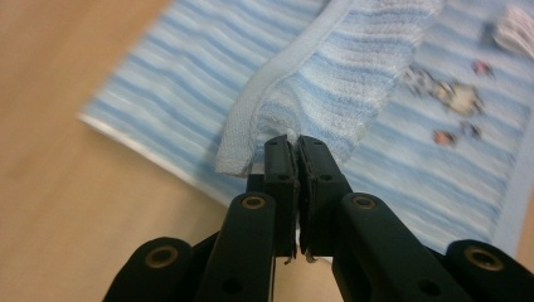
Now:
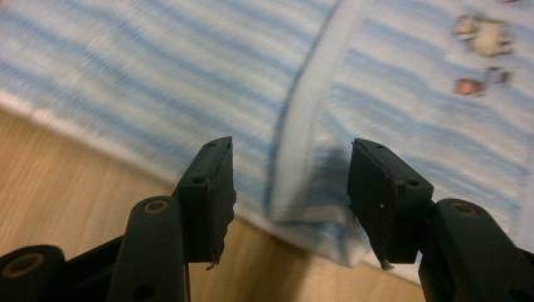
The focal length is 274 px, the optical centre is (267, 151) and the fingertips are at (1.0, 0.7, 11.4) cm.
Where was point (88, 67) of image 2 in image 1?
[155, 107]
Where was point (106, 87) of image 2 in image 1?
[165, 121]
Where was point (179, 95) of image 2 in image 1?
[211, 128]
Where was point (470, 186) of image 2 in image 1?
[442, 218]
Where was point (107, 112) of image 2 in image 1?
[163, 138]
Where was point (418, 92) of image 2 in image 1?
[399, 138]
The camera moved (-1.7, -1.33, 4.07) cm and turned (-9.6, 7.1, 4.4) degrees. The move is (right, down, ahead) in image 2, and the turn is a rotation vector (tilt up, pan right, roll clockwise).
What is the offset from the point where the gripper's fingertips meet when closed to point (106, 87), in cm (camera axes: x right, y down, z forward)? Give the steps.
In image 1: (165, 121)
Lens distortion: small, but the shift is too small to rely on once the turn is undone
Estimated depth: about 13.2 cm
Right of the camera = (x - centre x) * depth / focal length = (106 - 267) * 13.2 / 274 = -7.8 cm
Down from the camera = (y - centre y) * depth / focal length = (87 - 151) * 13.2 / 274 = -3.1 cm
From the fingertips = (right, down, depth) - fingertips = (-7.8, -3.1, 13.2) - (1.0, 0.7, 11.4) = (-8.8, -3.8, 1.8) cm
If I closed now, would that point be between the fingertips? no
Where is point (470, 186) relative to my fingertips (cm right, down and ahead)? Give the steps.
In image 1: (442, 218)
Lens distortion: small
Without the rotation = (442, 218) rotated by (9.6, -7.1, -4.4) degrees = (397, 157)
Shift in x = 397 - 470 = -73 px
Pixels from centre = 397 - 267 = 130 px
Depth = (focal length * move right - pixels from centre * move ahead) / shift = (274 * (-1.7) - 130 * 4.07) / (-73) = (-465.8 - 529.1) / (-73) = -994.9 / (-73) = 13.6 cm
Right of the camera = (x - centre x) * depth / focal length = (470 - 267) * 13.6 / 274 = 10.1 cm
Down from the camera = (y - centre y) * depth / focal length = (186 - 151) * 13.6 / 274 = 1.7 cm
From the fingertips = (right, down, depth) - fingertips = (10.1, 1.7, 13.6) - (1.0, 0.7, 11.4) = (9.1, 1.0, 2.2) cm
If I closed now, would that point be between the fingertips? no
